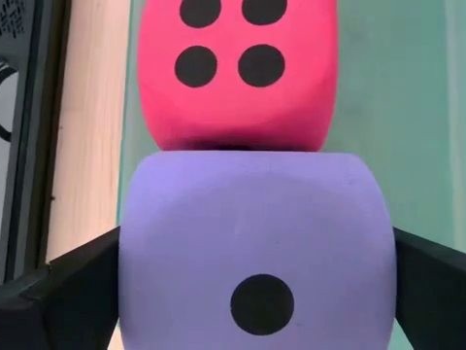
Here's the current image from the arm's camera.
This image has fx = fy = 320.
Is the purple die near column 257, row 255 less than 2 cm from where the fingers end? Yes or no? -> No
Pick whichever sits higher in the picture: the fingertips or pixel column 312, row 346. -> The fingertips
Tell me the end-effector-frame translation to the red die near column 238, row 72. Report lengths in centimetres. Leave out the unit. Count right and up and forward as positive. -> (-0.5, +5.3, +1.8)
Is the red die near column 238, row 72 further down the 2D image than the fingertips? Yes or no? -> No
